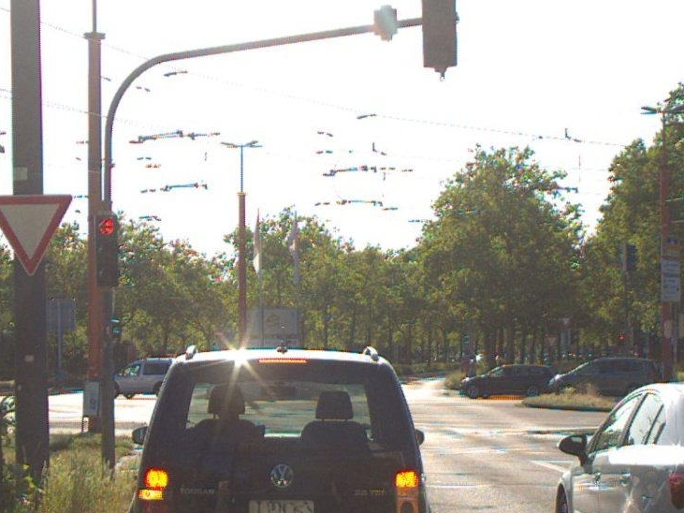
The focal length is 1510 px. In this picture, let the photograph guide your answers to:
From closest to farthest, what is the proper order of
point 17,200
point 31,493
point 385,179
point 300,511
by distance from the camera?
point 300,511
point 31,493
point 17,200
point 385,179

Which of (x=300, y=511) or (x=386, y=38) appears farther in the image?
(x=386, y=38)

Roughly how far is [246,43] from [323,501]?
34.6 feet

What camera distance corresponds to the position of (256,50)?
17885 mm

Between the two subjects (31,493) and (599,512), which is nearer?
(599,512)

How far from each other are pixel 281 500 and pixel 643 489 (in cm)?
246

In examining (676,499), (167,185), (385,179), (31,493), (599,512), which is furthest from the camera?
(385,179)

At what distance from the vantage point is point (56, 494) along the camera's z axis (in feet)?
44.7

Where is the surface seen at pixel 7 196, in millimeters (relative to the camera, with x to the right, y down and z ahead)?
(-3288, -566, 14787)

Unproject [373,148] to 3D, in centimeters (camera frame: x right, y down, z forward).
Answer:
(78, -249, 3708)

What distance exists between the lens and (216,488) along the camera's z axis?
7924 mm

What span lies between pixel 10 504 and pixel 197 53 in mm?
7092

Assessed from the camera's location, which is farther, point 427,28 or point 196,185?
point 196,185

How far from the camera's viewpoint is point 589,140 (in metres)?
35.0

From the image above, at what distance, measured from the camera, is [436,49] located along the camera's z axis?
17183 millimetres

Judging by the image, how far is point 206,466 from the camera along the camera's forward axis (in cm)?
791

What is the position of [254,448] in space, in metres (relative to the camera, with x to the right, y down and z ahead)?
(-0.56, 1.18, 9.66)

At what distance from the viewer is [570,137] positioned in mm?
35023

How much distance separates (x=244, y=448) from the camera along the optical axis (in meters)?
9.66

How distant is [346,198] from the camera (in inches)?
1459

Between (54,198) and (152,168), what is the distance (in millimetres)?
25551

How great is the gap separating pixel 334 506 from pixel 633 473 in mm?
2390

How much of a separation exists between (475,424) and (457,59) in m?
26.0
